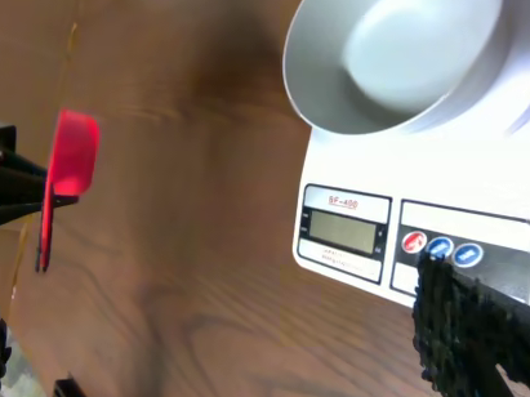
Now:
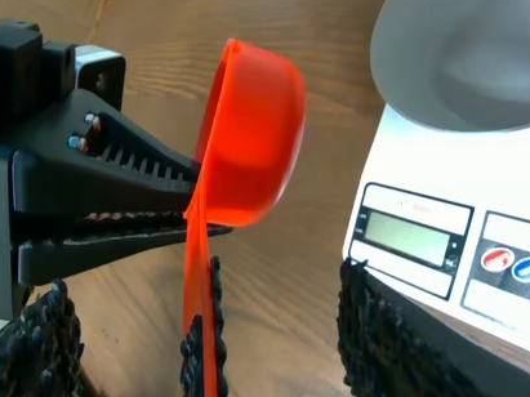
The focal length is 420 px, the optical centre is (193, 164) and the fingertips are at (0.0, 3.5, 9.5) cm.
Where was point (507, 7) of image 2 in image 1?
[389, 21]
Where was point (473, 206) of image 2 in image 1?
[391, 197]
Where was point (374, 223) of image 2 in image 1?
[315, 221]
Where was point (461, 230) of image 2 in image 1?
[383, 219]
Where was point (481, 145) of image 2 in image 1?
[391, 141]
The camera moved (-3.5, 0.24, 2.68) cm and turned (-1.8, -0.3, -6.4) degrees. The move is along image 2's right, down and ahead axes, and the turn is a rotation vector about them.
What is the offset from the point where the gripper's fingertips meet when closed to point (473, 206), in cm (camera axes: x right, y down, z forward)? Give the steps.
Same point in image 1: (391, 197)
Lens distortion: small
Without the rotation = (391, 197) rotated by (1.8, 0.3, 6.4) degrees = (389, 206)
Shift in x = 389 - 473 = -84 px
Pixels from centre = 389 - 193 = 196 px
Depth = (focal length * move right - pixels from centre * move ahead) / shift = (420 * (-3.5) - 196 * 2.68) / (-84) = (-1470 - 525.28) / (-84) = -1995.28 / (-84) = 23.8 cm
Right of the camera ~ 16.1 cm
Down from the camera ~ 2.4 cm
Offset = (right, down, depth) - fingertips = (16.1, 2.4, 23.8) - (0.0, 3.5, 9.5) = (16.1, -1.1, 14.3) cm
Is that point where the fingertips would close? no
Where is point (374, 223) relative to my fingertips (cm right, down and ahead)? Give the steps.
Same point in image 1: (315, 221)
Lens distortion: small
Without the rotation = (315, 221) rotated by (1.8, 0.3, 6.4) degrees = (310, 221)
Shift in x = 310 - 374 = -64 px
Pixels from centre = 310 - 193 = 117 px
Depth = (focal length * move right - pixels from centre * move ahead) / shift = (420 * (-3.5) - 117 * 2.68) / (-64) = (-1470 - 313.56) / (-64) = -1783.56 / (-64) = 27.9 cm
Right of the camera ~ 12.1 cm
Down from the camera ~ 4.0 cm
Offset = (right, down, depth) - fingertips = (12.1, 4.0, 27.9) - (0.0, 3.5, 9.5) = (12.1, 0.5, 18.4) cm
Is that point where the fingertips would close? no
